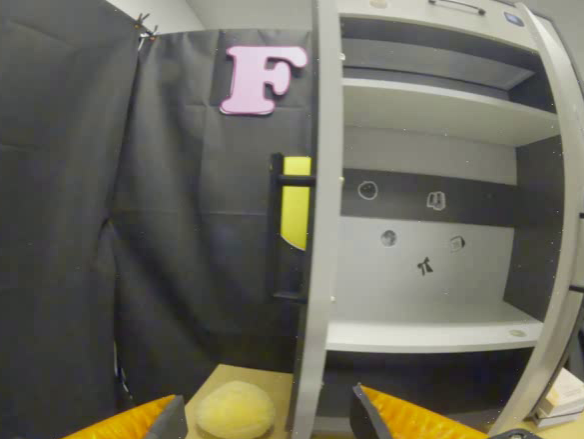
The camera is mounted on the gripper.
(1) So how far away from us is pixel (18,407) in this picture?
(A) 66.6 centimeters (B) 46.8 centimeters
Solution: (B) 46.8 centimeters
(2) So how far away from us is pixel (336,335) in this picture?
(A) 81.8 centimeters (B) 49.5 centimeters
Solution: (B) 49.5 centimeters
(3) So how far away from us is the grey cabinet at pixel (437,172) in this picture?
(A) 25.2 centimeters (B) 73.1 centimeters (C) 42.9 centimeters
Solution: (B) 73.1 centimeters
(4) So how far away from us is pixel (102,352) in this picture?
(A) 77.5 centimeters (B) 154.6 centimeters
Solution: (A) 77.5 centimeters
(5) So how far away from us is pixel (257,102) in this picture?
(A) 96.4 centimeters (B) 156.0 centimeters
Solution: (A) 96.4 centimeters
